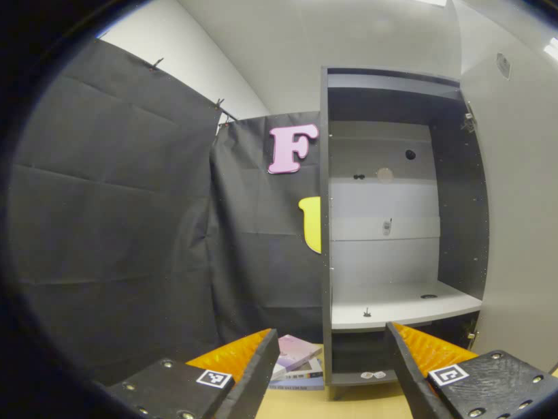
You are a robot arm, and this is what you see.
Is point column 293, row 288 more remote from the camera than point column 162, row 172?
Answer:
no
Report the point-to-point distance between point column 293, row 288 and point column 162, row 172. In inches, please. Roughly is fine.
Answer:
The distance is about 36 inches.
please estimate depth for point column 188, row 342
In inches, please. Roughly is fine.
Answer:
Approximately 31 inches.
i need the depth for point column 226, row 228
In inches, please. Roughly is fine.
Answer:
The camera is 38 inches from point column 226, row 228.
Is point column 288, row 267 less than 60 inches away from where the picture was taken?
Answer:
yes
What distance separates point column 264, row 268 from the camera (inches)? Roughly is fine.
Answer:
That's 35 inches.
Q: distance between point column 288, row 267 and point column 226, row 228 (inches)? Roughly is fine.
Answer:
Around 13 inches.
